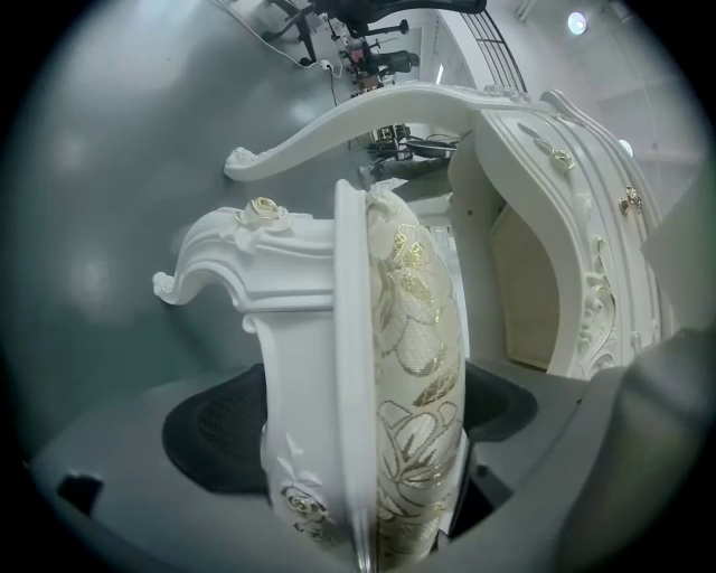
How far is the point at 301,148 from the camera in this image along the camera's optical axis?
291mm

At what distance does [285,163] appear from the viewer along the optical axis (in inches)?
12.86

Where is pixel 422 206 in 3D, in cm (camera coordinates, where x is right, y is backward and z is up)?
(19.7, -49.0, 25.2)

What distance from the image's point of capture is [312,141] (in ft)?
0.913

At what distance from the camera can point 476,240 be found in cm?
40.0

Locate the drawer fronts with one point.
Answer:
(581, 223)

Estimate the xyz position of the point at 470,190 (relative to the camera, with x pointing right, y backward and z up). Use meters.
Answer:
(0.279, -0.351, 0.241)

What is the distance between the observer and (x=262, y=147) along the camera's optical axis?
43.9cm

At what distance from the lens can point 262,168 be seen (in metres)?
0.322

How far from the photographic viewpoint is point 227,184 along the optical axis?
0.347 metres

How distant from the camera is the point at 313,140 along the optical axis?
10.85 inches

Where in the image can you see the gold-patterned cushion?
[421,335]
